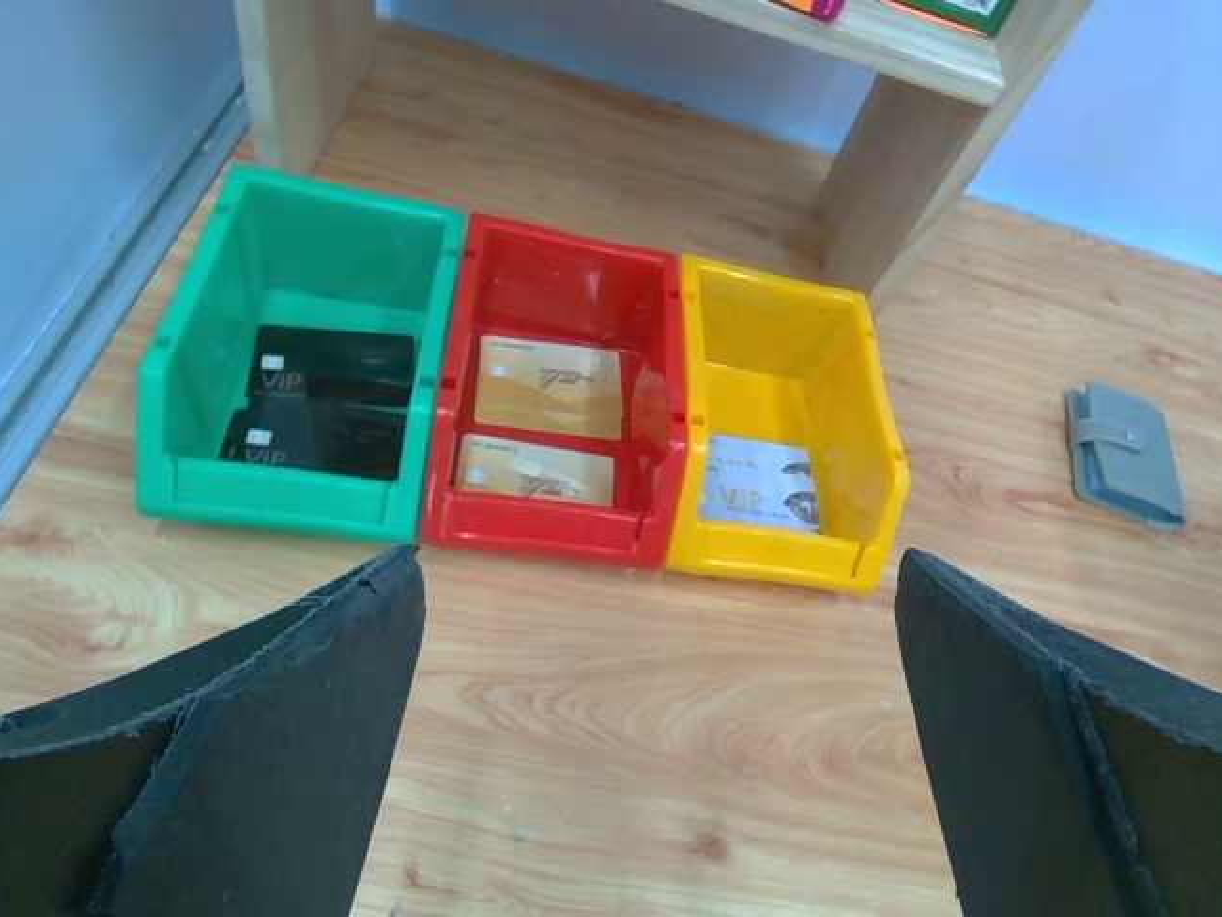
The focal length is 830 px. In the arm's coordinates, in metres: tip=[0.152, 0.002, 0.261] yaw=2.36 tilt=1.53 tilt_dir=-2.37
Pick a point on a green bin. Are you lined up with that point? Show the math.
Green bin: at (321, 256)
Spot straight below the gripper: (500, 854)
Gap right in the picture ≈ -0.140 m
Gap up in the picture ≈ 0.293 m
Picture right, in the arm's axes = (cos(yaw), sin(yaw)) = (cos(2.36), sin(2.36)) = (-0.710, 0.704)
Picture up, in the arm's axes = (-sin(yaw), cos(yaw)) = (-0.704, -0.710)
Move = gap right × picture right + gap up × picture up = -0.140 × (-0.710, 0.704) + 0.293 × (-0.704, -0.710) = (-0.107, -0.307) m
Target = tip + move = (0.152, 0.002) + (-0.107, -0.307) = (0.045, -0.305) m
Distance to move = √((-0.107)² + (-0.307)²) = 0.325 m
Lined up (within 0.02 m)? 0.325 ≥ 0.02, so no
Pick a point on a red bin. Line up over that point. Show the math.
Red bin: at (558, 287)
Spot straight below the gripper: (500, 854)
Gap right in the picture ≈ -0.007 m (measured parallel to the ground, though from here the point appears right of the landing spot)
Gap up in the picture ≈ 0.298 m
Picture right, in the arm's axes = (cos(yaw), sin(yaw)) = (cos(2.36), sin(2.36)) = (-0.710, 0.704)
Picture up, in the arm's axes = (-sin(yaw), cos(yaw)) = (-0.704, -0.710)
Move = gap right × picture right + gap up × picture up = -0.007 × (-0.710, 0.704) + 0.298 × (-0.704, -0.710) = (-0.205, -0.217) m
Target = tip + move = (0.152, 0.002) + (-0.205, -0.217) = (-0.053, -0.215) m
Distance to move = √((-0.205)² + (-0.217)²) = 0.299 m
Lined up before the move (within 0.02 m)? 0.299 ≥ 0.02, so no
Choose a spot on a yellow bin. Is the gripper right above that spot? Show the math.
Yellow bin: at (783, 362)
Spot straight below the gripper: (500, 854)
Gap right in the picture ≈ 0.145 m
Gap up in the picture ≈ 0.301 m
Picture right, in the arm's axes = (cos(yaw), sin(yaw)) = (cos(2.36), sin(2.36)) = (-0.710, 0.704)
Picture up, in the arm's axes = (-sin(yaw), cos(yaw)) = (-0.704, -0.710)
Move = gap right × picture right + gap up × picture up = 0.145 × (-0.710, 0.704) + 0.301 × (-0.704, -0.710) = (-0.315, -0.112) m
Target = tip + move = (0.152, 0.002) + (-0.315, -0.112) = (-0.163, -0.110) m
Distance to move = √((-0.315)² + (-0.112)²) = 0.334 m
Lined up (within 0.02 m)? 0.334 ≥ 0.02, so no
